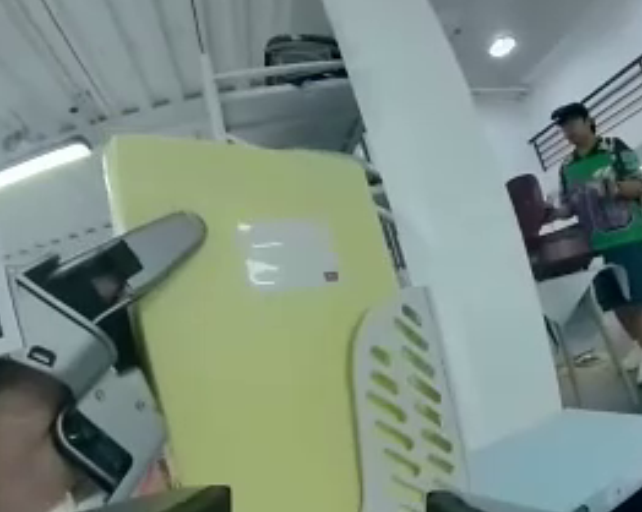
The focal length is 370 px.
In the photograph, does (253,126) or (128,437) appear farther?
(253,126)

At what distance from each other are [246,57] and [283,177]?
8.272 ft

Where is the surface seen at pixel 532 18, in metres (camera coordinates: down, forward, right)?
(-4.368, 5.673, 3.703)

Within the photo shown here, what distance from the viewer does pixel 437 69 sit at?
38.87 inches

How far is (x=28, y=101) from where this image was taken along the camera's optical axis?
80.86 inches

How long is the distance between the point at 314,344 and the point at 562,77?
8220 mm

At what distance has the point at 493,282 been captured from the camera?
0.87 meters

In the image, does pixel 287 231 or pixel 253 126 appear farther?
pixel 253 126

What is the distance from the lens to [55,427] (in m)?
0.14

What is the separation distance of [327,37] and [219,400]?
1.39m

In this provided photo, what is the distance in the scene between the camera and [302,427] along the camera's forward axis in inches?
9.15

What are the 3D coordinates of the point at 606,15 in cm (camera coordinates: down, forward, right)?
(-418.6, 483.6, 465.6)

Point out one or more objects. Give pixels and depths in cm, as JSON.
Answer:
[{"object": "file holder", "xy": [385, 510], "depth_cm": 23.8}]

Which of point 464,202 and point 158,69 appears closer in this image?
point 464,202

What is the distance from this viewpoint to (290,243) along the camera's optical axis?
0.28m

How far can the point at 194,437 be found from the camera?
0.639 ft

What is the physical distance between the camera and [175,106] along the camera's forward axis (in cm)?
263.1

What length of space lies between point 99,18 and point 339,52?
146.7cm
